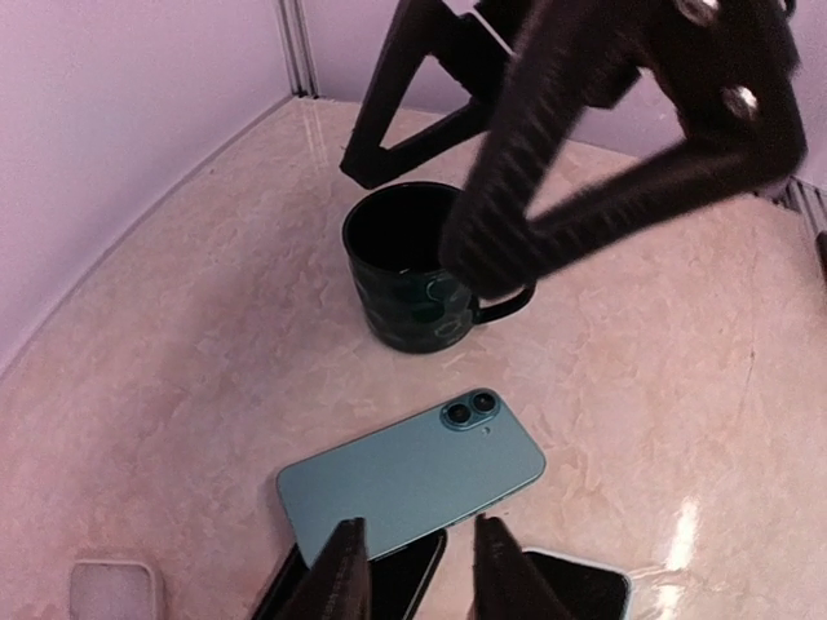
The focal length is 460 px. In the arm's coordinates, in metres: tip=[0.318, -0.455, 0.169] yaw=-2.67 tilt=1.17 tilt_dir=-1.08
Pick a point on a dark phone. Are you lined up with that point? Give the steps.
Dark phone: at (401, 574)
Going straight down, the gripper lands at: (437, 596)
Offset right in the picture ≈ -0.019 m
Offset up in the picture ≈ 0.013 m
Picture right, in the arm's axes = (cos(yaw), sin(yaw)) = (cos(-2.67), sin(-2.67)) = (-0.891, -0.454)
Picture up, in the arm's axes = (-sin(yaw), cos(yaw)) = (0.454, -0.891)
Move = offset right × picture right + offset up × picture up = -0.019 × (-0.891, -0.454) + 0.013 × (0.454, -0.891) = (0.023, -0.003) m
Goal = tip + move = (0.318, -0.455) + (0.023, -0.003) = (0.341, -0.458) m
Distance to move = √(0.023² + (-0.003)²) = 0.023 m
Lined up (within 0.02 m)? 0.023 ≥ 0.02, so no
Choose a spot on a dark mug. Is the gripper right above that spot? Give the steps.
Dark mug: at (420, 310)
Going straight down, the gripper lands at: (437, 596)
Offset right in the picture ≈ -0.003 m
Offset up in the picture ≈ 0.155 m
Picture right, in the arm's axes = (cos(yaw), sin(yaw)) = (cos(-2.67), sin(-2.67)) = (-0.891, -0.454)
Picture up, in the arm's axes = (-sin(yaw), cos(yaw)) = (0.454, -0.891)
Move = offset right × picture right + offset up × picture up = -0.003 × (-0.891, -0.454) + 0.155 × (0.454, -0.891) = (0.073, -0.137) m
Goal = tip + move = (0.318, -0.455) + (0.073, -0.137) = (0.391, -0.592) m
Distance to move = √(0.073² + (-0.137)²) = 0.155 m
Lined up (within 0.02 m)? 0.155 ≥ 0.02, so no
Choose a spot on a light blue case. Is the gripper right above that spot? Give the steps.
Light blue case: at (420, 474)
Going straight down, the gripper lands at: (437, 596)
Offset right in the picture ≈ -0.008 m
Offset up in the picture ≈ 0.069 m
Picture right, in the arm's axes = (cos(yaw), sin(yaw)) = (cos(-2.67), sin(-2.67)) = (-0.891, -0.454)
Picture up, in the arm's axes = (-sin(yaw), cos(yaw)) = (0.454, -0.891)
Move = offset right × picture right + offset up × picture up = -0.008 × (-0.891, -0.454) + 0.069 × (0.454, -0.891) = (0.038, -0.058) m
Goal = tip + move = (0.318, -0.455) + (0.038, -0.058) = (0.356, -0.513) m
Distance to move = √(0.038² + (-0.058)²) = 0.069 m
Lined up (within 0.02 m)? 0.069 ≥ 0.02, so no
